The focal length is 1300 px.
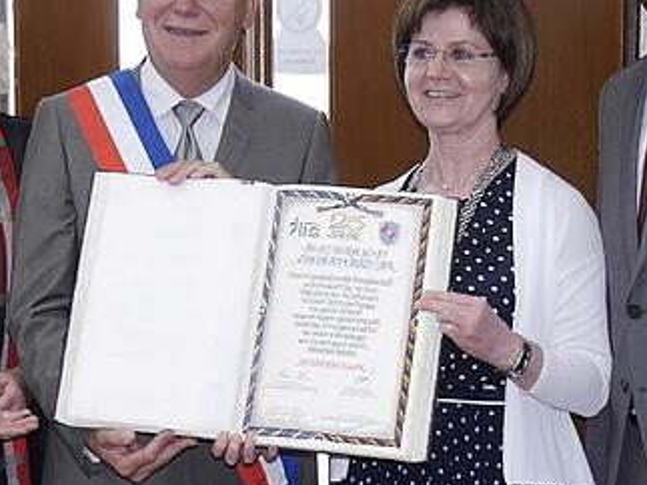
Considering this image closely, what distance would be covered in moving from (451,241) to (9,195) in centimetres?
88

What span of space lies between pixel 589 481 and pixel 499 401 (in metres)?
0.20

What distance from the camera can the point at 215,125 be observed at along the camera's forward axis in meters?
2.35

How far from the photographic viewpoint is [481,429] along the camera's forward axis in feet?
6.98

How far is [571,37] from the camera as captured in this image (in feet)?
9.84

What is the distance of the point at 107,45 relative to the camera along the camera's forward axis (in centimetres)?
324

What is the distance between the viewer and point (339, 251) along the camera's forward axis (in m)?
2.04

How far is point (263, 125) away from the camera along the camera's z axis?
231cm

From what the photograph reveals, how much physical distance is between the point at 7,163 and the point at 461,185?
2.78 ft

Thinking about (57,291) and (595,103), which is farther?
(595,103)

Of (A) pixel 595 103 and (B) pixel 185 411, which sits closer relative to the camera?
(B) pixel 185 411

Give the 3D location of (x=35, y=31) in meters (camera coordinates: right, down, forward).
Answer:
(-0.73, -0.53, 3.25)

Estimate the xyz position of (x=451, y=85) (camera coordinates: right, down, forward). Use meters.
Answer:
(0.22, -0.27, 2.22)

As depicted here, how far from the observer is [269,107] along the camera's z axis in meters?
2.33

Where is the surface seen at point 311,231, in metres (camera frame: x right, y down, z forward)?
(-0.02, -0.02, 2.06)

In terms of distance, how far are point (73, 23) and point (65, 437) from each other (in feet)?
4.44

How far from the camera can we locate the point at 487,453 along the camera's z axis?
2116 mm

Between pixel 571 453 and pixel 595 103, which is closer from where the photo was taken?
pixel 571 453

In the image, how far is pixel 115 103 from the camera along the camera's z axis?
230 cm

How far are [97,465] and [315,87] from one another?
1.29 m

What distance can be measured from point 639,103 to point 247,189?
697 millimetres
